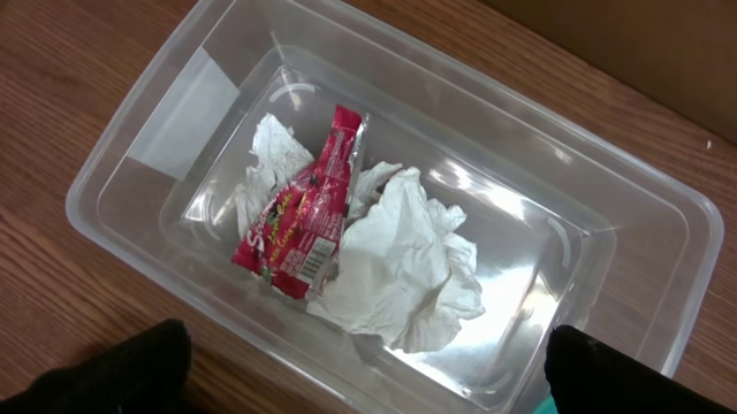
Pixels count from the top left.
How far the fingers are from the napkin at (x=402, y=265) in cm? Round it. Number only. 17
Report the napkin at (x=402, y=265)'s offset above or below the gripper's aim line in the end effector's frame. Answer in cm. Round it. down by 8
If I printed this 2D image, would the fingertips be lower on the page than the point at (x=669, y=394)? no
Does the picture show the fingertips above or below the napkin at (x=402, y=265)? below
